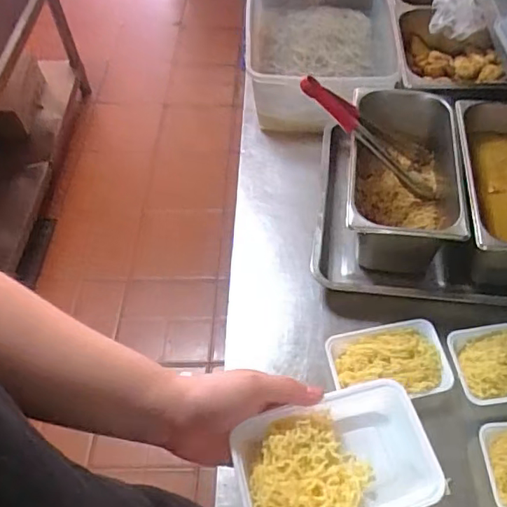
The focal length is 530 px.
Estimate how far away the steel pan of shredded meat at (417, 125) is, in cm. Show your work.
Edge pixels: (407, 90), (407, 236)
Physical span ~ 24.4 cm
Apparent span = 236 - 90 = 146 px
Distance from the camera = focal length * physical span / apparent span = 530 * 24.4 / 146 = 88.6 cm
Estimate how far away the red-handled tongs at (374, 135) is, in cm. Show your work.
Edge pixels: (307, 75), (438, 197)
Physical span ~ 29.2 cm
Apparent span = sqrt((438 - 307)**2 + (197 - 75)**2) = 179 px
Distance from the camera = focal length * physical span / apparent span = 530 * 29.2 / 179 = 86.5 cm
